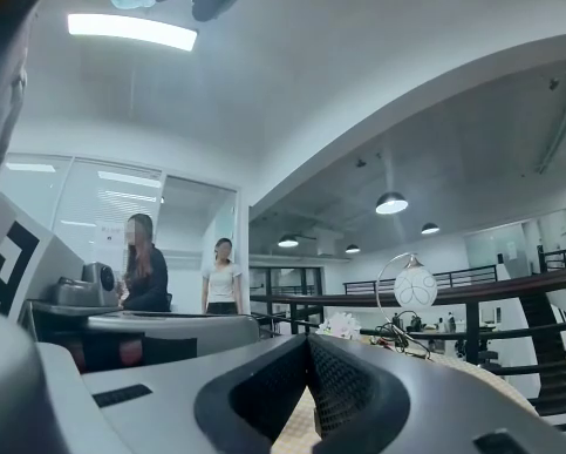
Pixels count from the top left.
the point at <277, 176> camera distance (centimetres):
196.3
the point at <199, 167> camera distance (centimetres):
213.2
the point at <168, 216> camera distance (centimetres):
201.1
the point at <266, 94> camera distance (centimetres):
197.1
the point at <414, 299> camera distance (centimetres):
37.6
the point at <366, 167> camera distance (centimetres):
294.8
